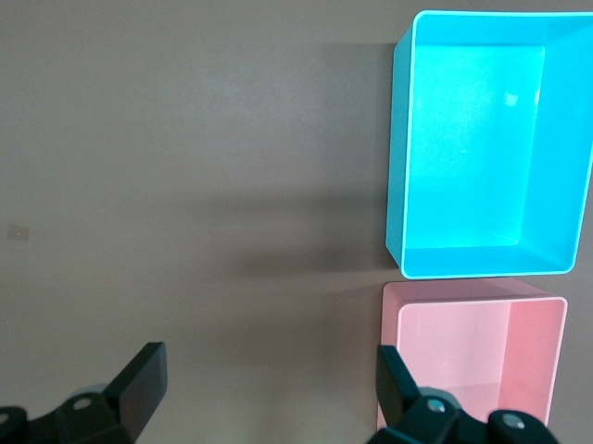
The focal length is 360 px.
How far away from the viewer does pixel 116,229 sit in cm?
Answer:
52.9 cm.
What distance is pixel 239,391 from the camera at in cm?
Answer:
59.8 cm.
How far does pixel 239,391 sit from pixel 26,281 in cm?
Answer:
37.3 cm.
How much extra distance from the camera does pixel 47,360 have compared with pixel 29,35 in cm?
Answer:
9.7 cm.
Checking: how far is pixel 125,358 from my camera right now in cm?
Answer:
57.3 cm.
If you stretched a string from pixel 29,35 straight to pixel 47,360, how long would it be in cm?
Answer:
47.8 cm.
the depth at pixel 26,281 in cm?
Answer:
53.7 cm.
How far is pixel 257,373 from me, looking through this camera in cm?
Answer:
59.3 cm.
